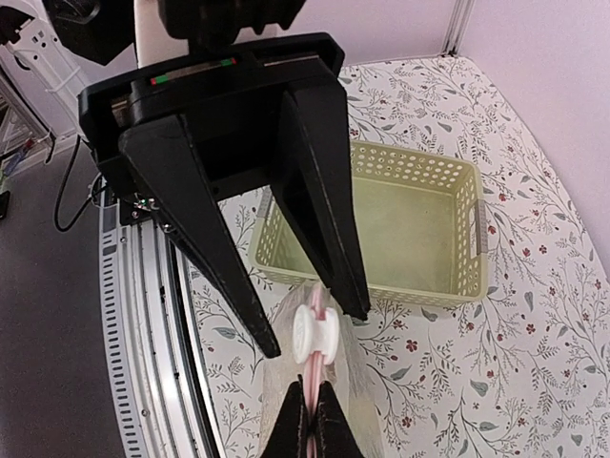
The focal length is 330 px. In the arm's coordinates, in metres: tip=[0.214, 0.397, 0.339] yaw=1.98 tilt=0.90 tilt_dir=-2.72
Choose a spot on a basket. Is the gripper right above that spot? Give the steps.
Basket: pixel (417, 200)
Going straight down, the gripper lands at: (315, 382)
Gap right in the image ≈ 0.170 m
Gap up in the image ≈ 0.261 m
Image right, in the arm's axes = (cos(yaw), sin(yaw)) = (cos(1.98), sin(1.98)) = (-0.398, 0.917)
Image up, in the arm's axes = (-sin(yaw), cos(yaw)) = (-0.917, -0.398)
Move = gap right × image right + gap up × image up = 0.170 × (-0.398, 0.917) + 0.261 × (-0.917, -0.398) = (-0.307, 0.052) m
Target = tip + move = (0.214, 0.397) + (-0.307, 0.052) = (-0.093, 0.449) m
Length of the move = √((-0.307)² + 0.052²) = 0.311 m
Lined up (within 0.02 m)? 0.311 ≥ 0.02, so no
